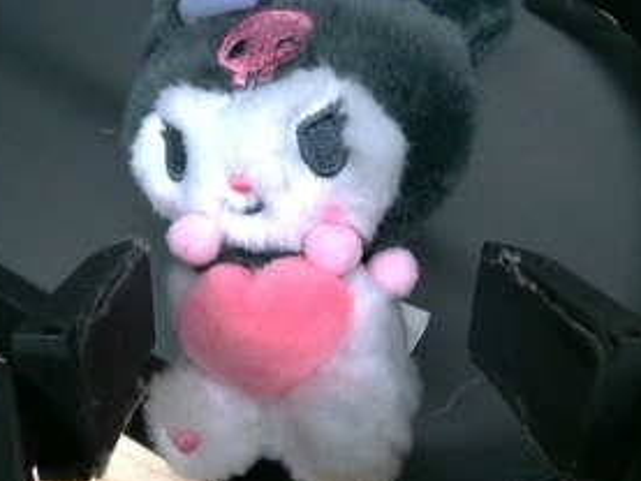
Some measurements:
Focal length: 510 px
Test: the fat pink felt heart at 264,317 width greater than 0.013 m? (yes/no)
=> Yes.
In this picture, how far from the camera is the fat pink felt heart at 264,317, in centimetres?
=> 8.7
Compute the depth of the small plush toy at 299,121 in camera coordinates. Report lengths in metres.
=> 0.089
